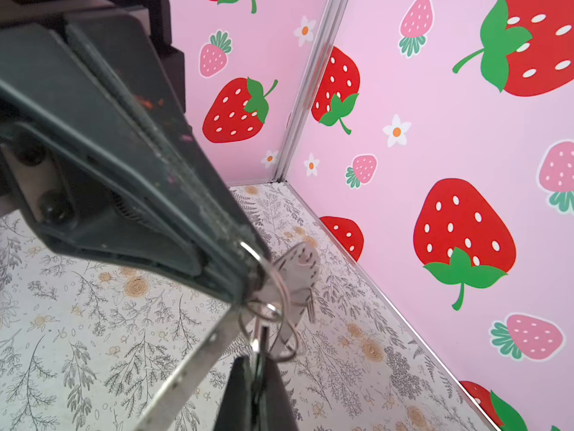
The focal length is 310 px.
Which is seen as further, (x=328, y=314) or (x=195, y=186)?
(x=328, y=314)

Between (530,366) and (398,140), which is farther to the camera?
(398,140)

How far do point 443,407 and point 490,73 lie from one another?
0.523 meters

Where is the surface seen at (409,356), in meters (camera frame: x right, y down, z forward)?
(0.223, 0.243, 0.609)

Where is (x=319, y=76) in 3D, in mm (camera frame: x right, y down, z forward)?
(81, -343, 805)

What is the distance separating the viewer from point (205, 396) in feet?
1.404

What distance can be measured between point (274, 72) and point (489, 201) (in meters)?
0.528

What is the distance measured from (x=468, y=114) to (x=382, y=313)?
1.268ft

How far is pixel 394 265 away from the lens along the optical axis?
0.708m

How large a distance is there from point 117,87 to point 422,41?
0.675 m

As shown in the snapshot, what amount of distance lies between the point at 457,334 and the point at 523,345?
99mm

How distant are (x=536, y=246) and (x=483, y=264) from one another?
0.267 ft

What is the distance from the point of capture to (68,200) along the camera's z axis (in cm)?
8.9

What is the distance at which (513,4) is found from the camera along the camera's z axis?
495mm

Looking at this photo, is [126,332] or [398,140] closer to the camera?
[126,332]

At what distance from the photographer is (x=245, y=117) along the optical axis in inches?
31.21

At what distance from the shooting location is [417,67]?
0.619 m

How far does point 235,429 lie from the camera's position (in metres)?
0.067

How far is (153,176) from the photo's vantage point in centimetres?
6.5

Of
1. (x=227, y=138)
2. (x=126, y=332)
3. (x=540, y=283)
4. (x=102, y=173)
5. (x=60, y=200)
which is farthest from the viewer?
(x=227, y=138)

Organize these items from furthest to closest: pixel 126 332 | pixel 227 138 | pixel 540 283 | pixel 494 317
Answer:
pixel 227 138 > pixel 494 317 > pixel 540 283 > pixel 126 332

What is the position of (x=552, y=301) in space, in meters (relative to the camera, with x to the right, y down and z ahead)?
(0.394, 0.119, 0.509)

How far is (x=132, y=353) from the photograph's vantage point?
434mm
